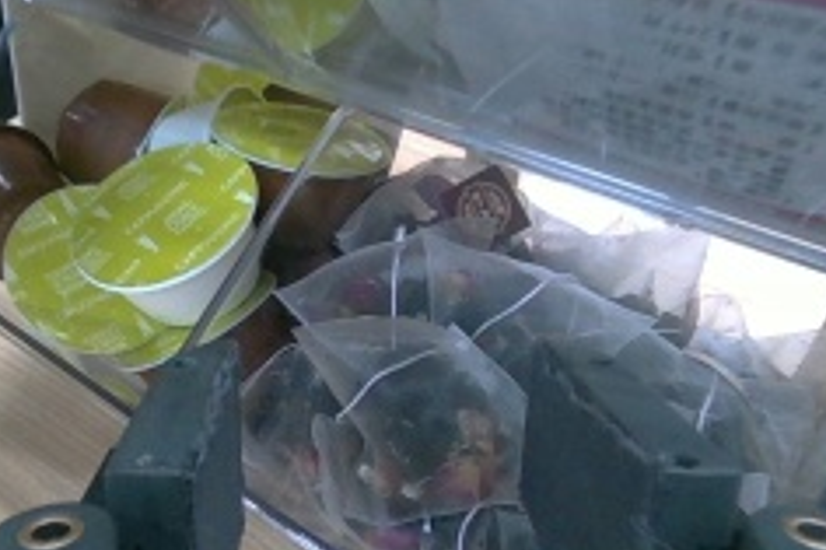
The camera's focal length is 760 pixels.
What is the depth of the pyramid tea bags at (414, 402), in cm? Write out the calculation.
Actual size ~ 4.8 cm
Edge pixels: (401, 315), (433, 516)
Apparent size = sqrt((433 - 401)**2 + (516 - 315)**2) = 204 px
Depth = focal length * actual size / apparent size = 760 * 4.8 / 204 = 17.9 cm
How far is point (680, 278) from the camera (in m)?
0.19
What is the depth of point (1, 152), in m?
0.24
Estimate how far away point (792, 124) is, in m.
0.10
